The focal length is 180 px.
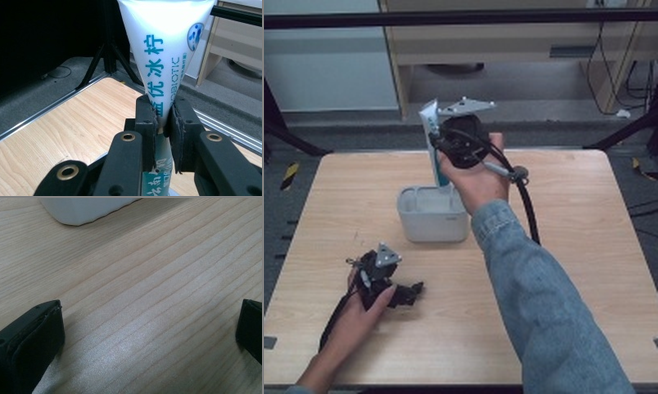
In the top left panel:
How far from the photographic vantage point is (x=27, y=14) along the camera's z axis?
123.2 centimetres

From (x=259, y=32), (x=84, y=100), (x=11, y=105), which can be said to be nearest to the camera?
(x=84, y=100)

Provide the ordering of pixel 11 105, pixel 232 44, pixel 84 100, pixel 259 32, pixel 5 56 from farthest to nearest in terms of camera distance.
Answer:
pixel 11 105
pixel 5 56
pixel 232 44
pixel 259 32
pixel 84 100

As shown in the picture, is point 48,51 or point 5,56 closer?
point 5,56

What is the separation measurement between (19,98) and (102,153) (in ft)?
4.401

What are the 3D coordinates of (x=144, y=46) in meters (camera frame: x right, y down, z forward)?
(0.006, -0.021, 0.071)

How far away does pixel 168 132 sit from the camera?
9.7 centimetres

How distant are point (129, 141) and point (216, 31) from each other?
133.5cm

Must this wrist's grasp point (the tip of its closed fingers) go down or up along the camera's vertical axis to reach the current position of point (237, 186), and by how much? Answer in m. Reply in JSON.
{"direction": "down", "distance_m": 0.018}

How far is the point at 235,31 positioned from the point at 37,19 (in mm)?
1349

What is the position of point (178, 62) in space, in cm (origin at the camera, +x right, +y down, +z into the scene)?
(2.0, -1.5, 7.3)

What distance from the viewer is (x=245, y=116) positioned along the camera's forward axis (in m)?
1.226

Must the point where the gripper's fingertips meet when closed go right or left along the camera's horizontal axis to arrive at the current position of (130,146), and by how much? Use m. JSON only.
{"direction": "left", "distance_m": 0.018}

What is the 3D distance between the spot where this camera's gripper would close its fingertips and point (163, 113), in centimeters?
2.1

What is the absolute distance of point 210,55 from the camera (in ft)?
4.447

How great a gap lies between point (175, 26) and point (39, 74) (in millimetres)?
1657

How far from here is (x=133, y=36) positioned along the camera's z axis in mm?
72

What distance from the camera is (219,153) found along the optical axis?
5.9cm

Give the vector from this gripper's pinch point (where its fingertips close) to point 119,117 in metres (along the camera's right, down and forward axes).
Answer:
(-0.047, 0.046, 0.356)

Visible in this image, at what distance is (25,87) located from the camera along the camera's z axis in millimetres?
1551

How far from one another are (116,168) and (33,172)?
388 millimetres

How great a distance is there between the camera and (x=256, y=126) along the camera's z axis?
1156 millimetres

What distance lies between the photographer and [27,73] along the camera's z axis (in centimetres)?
143.8

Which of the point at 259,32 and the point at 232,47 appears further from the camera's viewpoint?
the point at 232,47

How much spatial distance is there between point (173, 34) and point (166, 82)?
0.021 metres

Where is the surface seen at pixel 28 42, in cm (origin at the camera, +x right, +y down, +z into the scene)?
(-73.2, -39.6, 132.8)
